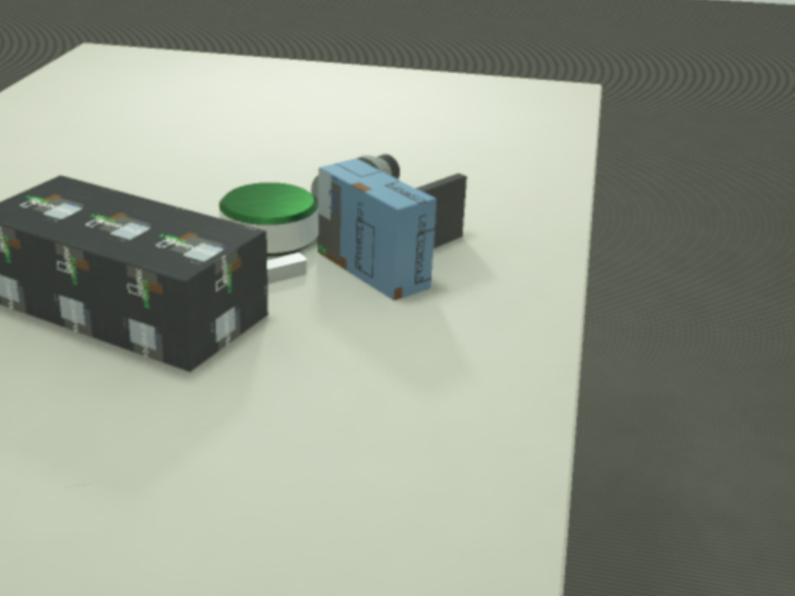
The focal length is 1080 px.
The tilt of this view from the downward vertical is 62°.
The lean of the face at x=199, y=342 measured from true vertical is 0°.
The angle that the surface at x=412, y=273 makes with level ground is 90°.
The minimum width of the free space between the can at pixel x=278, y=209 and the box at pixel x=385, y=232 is 1 centimetre.
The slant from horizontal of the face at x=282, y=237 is 90°.
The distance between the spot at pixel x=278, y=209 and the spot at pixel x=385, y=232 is 12 centimetres.
